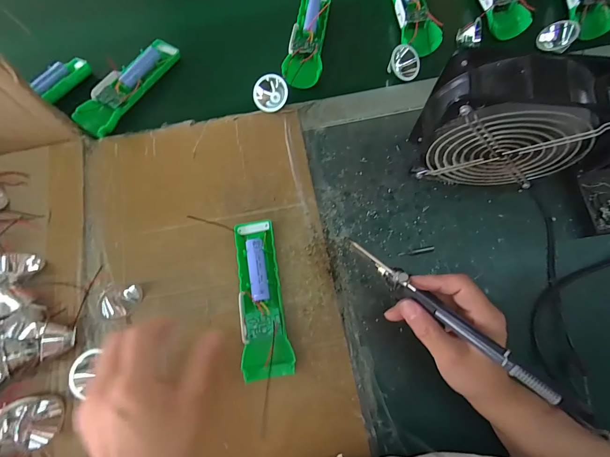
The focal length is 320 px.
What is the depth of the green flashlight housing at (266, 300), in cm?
33.4
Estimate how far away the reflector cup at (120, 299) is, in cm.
33.8
